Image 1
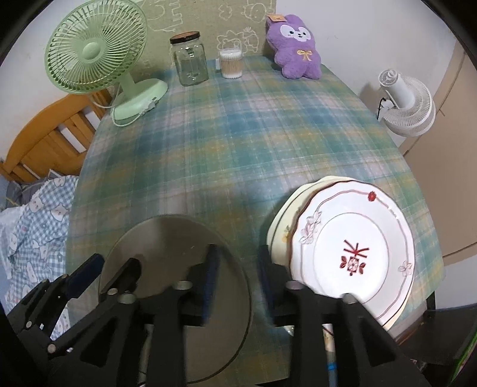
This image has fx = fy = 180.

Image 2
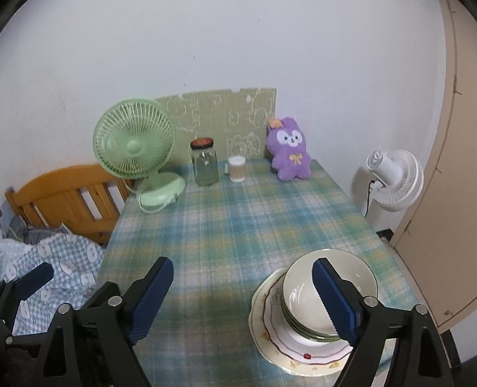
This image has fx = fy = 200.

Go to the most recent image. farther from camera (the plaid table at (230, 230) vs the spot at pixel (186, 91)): The spot at pixel (186, 91).
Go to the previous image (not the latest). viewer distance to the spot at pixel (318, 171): 25.8 cm.
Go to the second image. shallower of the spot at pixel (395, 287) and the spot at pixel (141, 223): The spot at pixel (395, 287).
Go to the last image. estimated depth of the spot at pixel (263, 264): 38.7 cm.
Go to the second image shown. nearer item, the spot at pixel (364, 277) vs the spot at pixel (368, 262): The spot at pixel (364, 277).
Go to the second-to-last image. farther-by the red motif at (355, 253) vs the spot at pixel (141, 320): 11.5 cm.
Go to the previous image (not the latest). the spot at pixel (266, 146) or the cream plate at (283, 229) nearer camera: The cream plate at (283, 229).
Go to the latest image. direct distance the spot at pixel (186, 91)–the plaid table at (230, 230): 45.8 cm.
